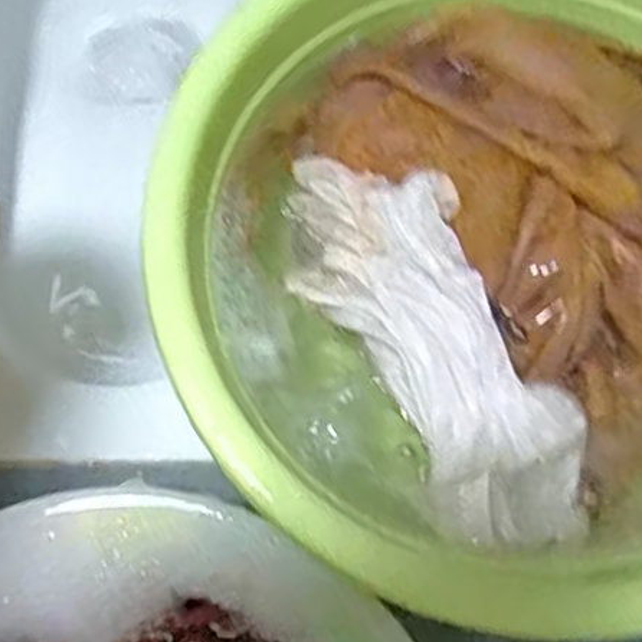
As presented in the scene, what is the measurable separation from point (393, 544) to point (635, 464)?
0.151 metres

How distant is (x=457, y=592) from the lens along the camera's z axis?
454 millimetres

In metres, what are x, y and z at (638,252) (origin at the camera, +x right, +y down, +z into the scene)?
(0.180, -0.040, 0.539)

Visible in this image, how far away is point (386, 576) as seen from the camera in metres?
0.450

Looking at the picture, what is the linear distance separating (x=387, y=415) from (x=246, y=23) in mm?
238

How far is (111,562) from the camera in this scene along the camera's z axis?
1.587ft

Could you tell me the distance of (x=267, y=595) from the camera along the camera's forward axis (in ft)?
1.566

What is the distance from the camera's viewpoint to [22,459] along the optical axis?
597mm

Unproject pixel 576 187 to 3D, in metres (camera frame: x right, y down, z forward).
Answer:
(0.141, -0.074, 0.519)

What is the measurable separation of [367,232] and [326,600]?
199mm

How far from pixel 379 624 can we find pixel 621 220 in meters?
0.256

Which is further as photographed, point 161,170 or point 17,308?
point 17,308

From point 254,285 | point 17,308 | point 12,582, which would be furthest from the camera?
point 17,308

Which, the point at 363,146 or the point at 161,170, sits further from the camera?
the point at 363,146

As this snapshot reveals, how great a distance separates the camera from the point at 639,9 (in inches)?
21.02

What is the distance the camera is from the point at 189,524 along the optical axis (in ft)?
1.598

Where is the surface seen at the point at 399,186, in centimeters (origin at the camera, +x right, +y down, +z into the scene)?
(4.5, -7.8, 52.7)

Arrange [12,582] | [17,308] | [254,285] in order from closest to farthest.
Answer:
[12,582] < [254,285] < [17,308]

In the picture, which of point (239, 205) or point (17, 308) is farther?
point (17, 308)

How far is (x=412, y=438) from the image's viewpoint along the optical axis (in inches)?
20.11

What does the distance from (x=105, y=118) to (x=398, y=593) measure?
0.517 m

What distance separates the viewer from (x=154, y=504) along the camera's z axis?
0.491 meters

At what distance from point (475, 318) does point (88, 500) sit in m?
0.235
